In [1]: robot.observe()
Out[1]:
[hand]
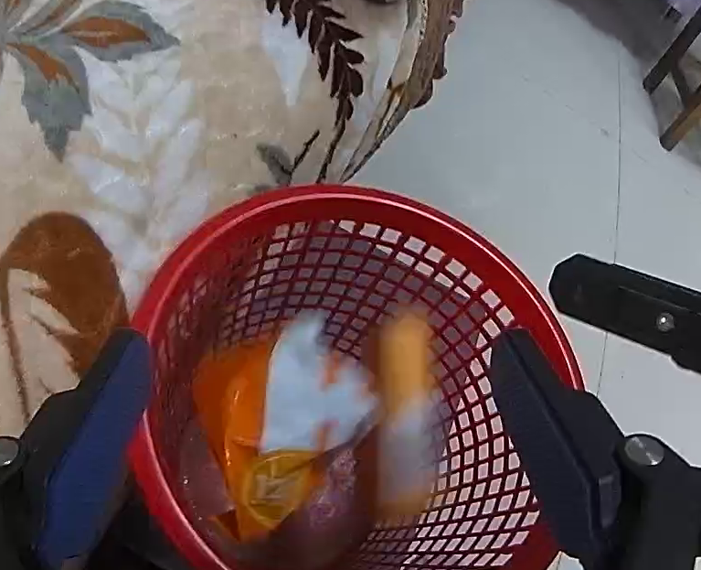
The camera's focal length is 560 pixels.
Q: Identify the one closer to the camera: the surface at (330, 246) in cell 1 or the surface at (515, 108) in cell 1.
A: Pretty sure it's the surface at (330, 246) in cell 1.
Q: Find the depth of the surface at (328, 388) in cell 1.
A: Roughly 0.303 m from the viewpoint.
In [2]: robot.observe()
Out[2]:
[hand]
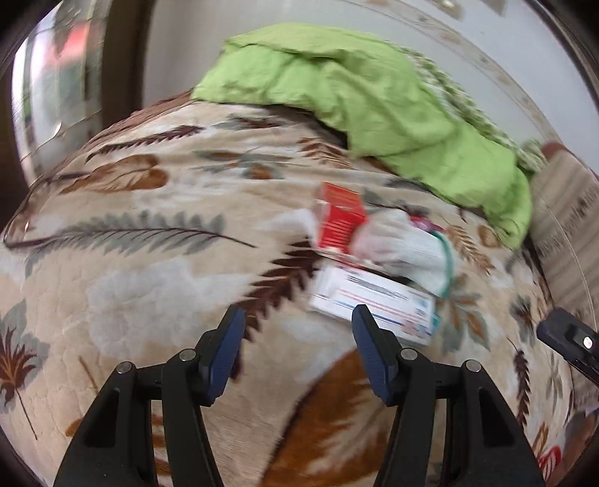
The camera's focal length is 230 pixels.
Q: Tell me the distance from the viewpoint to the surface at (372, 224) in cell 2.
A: About 0.199 m from the camera.
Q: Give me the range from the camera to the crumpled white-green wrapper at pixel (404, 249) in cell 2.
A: About 0.177 m from the camera.
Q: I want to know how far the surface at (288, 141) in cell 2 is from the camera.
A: About 0.414 m from the camera.
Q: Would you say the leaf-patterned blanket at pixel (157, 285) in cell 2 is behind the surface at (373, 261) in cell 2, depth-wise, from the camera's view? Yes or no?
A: No.
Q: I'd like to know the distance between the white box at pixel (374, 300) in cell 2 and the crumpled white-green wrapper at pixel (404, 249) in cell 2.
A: My estimate is 0.049 m.
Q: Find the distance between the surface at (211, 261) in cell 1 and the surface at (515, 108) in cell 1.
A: I'd say 1.093 m.
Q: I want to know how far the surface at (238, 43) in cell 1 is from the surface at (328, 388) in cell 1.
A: Estimated: 0.210 m.
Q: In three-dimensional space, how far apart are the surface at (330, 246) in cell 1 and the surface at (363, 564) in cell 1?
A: It's about 0.173 m.
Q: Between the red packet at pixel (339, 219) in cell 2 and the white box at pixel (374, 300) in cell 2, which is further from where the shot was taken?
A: The red packet.
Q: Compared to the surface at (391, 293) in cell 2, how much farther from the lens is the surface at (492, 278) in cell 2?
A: It's 0.138 m farther away.
